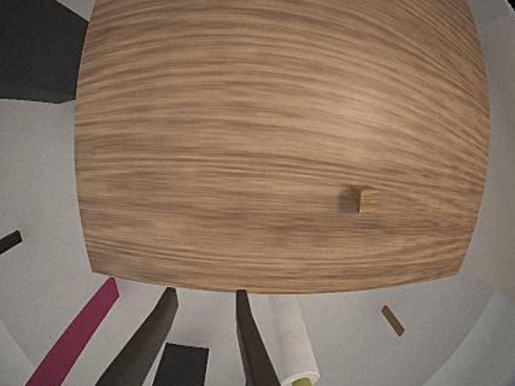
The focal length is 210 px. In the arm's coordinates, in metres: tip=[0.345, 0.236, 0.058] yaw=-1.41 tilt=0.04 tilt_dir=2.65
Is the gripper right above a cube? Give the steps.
Cube: at (363, 198)
Where the gripper would land: (221, 225)
Gap right in the image ≈ 0.172 m
Gap up in the image ≈ 0.045 m
Image right, in the arm's axes = (cos(yaw), sin(yaw)) = (cos(-1.41), sin(-1.41)) = (0.160, -0.987)
Image up, in the arm's axes = (-sin(yaw), cos(yaw)) = (0.987, 0.160)
Move = gap right × image right + gap up × image up = 0.172 × (0.160, -0.987) + 0.045 × (0.987, 0.160) = (0.072, -0.163) m
Goal = tip + move = (0.345, 0.236) + (0.072, -0.163) = (0.417, 0.073) m
Distance to move = √(0.072² + (-0.163)²) = 0.178 m
Lined up (within 0.02 m)? 0.178 ≥ 0.02, so no
